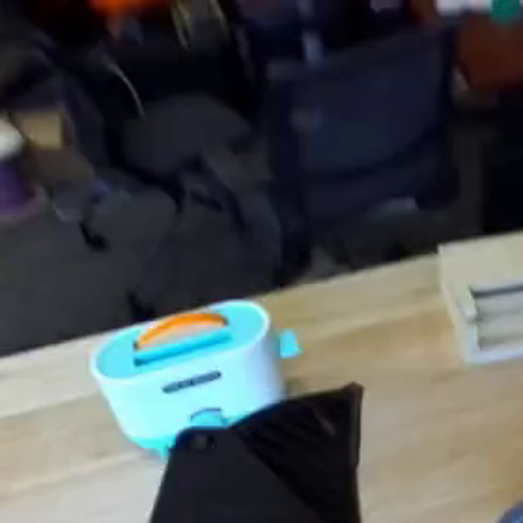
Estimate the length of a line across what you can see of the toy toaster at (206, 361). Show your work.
True span ~ 13.4 cm
Opposite edges: (111, 407), (273, 330)
Span in pixels = sqrt((273 - 111)**2 + (407 - 330)**2) = 179 px
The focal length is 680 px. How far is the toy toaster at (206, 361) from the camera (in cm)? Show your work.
Distance from the camera = focal length * true span / span in pixels = 680 * 13.4 / 179 = 50.9 cm
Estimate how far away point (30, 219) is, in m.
2.366
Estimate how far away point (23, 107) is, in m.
2.903
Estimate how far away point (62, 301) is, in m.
1.998
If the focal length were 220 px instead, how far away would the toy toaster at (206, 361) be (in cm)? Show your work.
Distance from the camera = focal length * true span / span in pixels = 220 * 13.4 / 179 = 16.5 cm
